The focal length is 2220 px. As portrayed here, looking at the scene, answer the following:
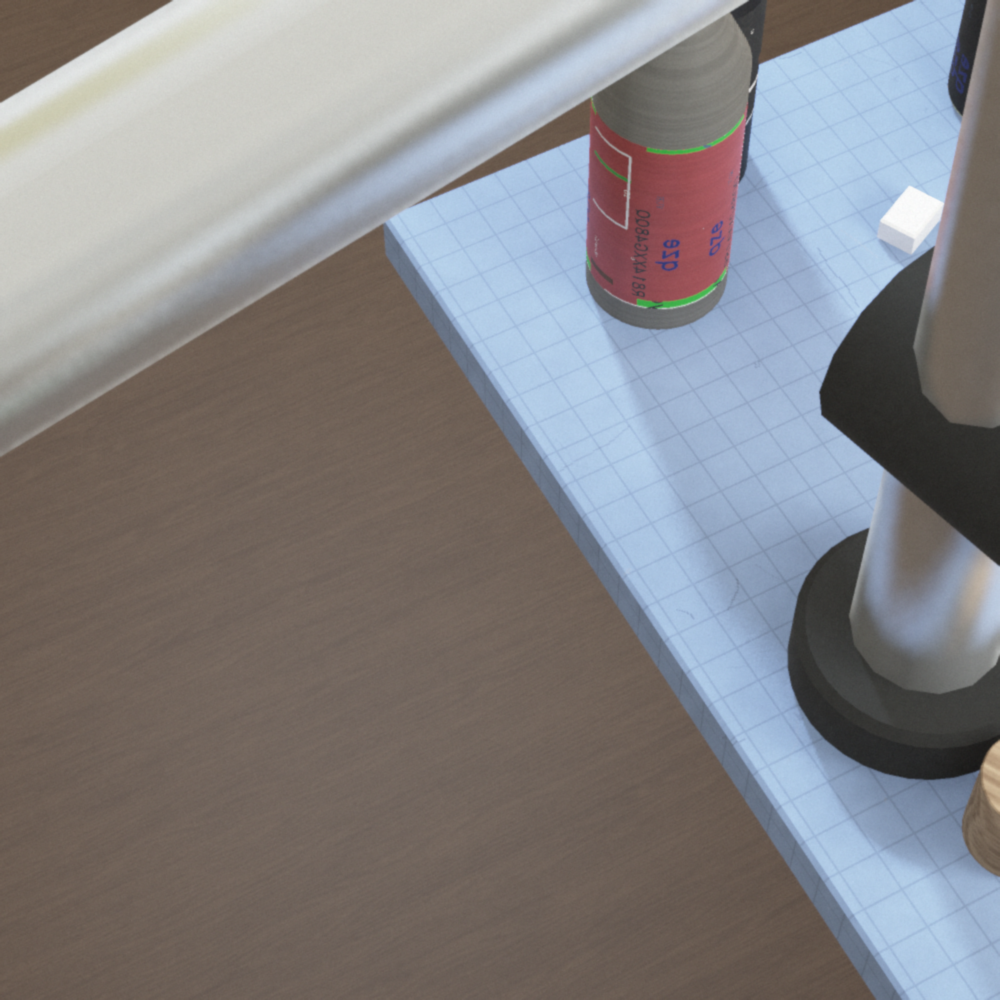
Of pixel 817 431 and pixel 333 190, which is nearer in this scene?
pixel 333 190

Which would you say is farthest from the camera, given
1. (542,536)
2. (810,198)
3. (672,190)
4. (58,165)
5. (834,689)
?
(542,536)

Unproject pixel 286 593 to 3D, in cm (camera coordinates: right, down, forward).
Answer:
(-19.2, 8.4, 198.8)

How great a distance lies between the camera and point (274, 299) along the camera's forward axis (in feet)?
7.135

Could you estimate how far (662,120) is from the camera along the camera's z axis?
0.883 meters

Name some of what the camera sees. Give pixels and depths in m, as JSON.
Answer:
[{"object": "block", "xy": [910, 220], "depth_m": 1.011}]

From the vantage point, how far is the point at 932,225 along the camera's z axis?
1.021m

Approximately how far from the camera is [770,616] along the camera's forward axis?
912 mm

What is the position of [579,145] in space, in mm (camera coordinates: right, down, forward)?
(38, -169, 1057)

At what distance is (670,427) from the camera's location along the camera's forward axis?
965 mm

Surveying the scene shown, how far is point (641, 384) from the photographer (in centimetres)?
97.8

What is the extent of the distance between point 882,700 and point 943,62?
38.0 centimetres

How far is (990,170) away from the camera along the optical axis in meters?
0.620

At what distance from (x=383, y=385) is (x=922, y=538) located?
1373mm

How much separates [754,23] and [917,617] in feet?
0.948

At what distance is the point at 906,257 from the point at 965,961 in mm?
341

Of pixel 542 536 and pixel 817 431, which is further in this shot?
pixel 542 536

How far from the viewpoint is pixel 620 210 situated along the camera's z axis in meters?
0.937
